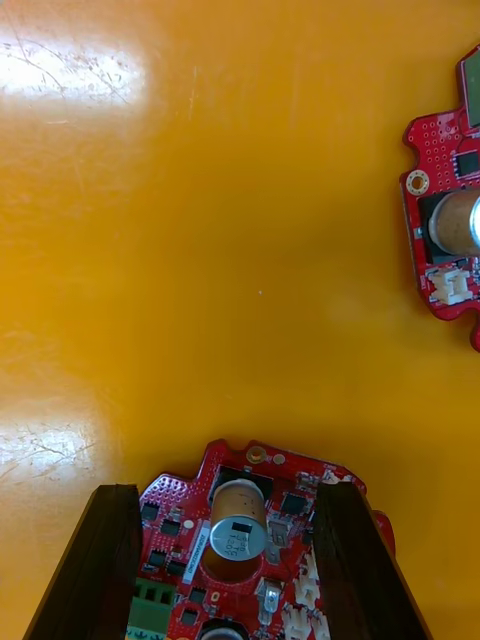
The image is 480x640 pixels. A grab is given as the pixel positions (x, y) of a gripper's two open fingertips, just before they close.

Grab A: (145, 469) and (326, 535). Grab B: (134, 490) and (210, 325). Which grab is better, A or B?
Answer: A

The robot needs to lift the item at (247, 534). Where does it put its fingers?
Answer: [[177, 504], [303, 503]]

